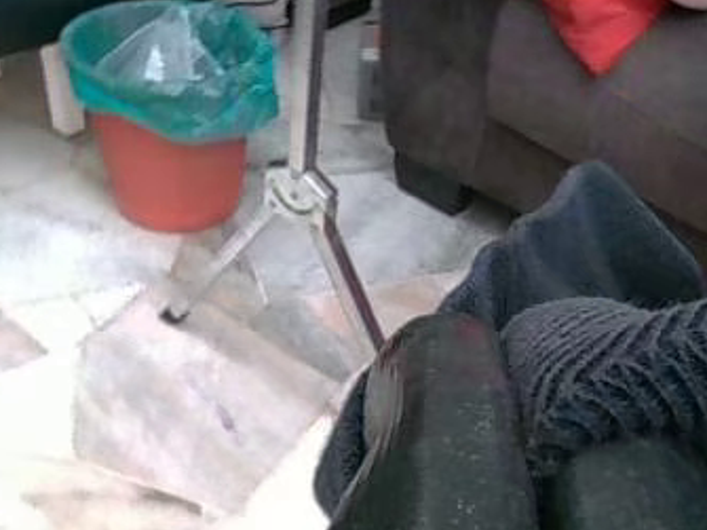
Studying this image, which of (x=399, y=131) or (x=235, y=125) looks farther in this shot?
(x=399, y=131)

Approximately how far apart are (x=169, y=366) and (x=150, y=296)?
0.416ft

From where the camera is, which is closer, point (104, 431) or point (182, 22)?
point (104, 431)

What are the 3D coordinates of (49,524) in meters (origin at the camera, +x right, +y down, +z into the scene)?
(-0.300, 0.259, 0.870)

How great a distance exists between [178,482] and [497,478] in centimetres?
90.3

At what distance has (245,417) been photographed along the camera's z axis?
0.99 m

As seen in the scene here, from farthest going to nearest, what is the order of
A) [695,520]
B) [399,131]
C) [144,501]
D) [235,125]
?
[399,131] → [235,125] → [144,501] → [695,520]

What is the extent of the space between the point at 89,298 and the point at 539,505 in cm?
110.8

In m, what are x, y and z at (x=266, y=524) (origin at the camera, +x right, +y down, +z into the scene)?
(-0.088, 0.268, 0.882)

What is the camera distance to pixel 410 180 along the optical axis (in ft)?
4.37

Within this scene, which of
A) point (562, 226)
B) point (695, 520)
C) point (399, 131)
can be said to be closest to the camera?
point (695, 520)

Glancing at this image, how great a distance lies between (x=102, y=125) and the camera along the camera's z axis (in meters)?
1.13

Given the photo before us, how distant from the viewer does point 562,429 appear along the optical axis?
6.4 centimetres

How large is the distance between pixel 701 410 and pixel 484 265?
0.07 metres

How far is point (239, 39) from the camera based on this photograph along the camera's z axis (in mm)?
1199

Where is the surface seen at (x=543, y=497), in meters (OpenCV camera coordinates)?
(0.014, 0.018, 0.063)

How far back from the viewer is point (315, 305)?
1140 mm

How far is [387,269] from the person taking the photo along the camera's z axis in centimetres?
120.8

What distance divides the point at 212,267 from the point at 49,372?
220mm

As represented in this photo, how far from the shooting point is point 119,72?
3.785 ft

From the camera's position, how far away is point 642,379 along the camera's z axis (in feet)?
0.21

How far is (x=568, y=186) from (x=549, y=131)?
3.208 feet

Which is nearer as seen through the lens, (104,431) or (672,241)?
(672,241)
